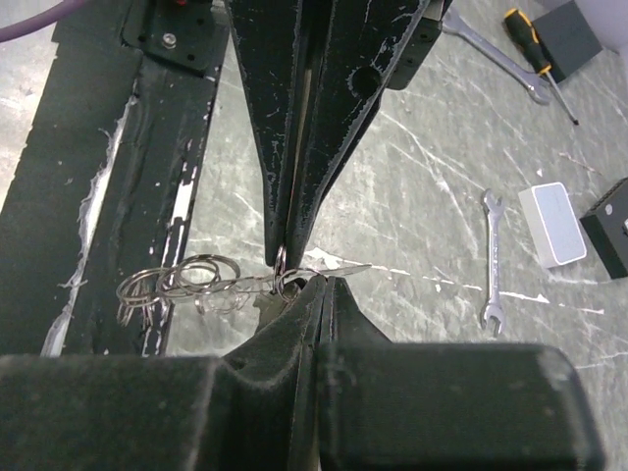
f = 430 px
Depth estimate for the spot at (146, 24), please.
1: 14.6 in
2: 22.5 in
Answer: 1: 14.6 in
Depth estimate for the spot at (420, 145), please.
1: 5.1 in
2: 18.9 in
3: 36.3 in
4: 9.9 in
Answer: 2: 18.9 in
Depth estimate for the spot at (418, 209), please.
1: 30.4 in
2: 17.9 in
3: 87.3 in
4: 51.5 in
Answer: 2: 17.9 in
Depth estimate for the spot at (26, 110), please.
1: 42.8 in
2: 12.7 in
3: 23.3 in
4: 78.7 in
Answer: 2: 12.7 in
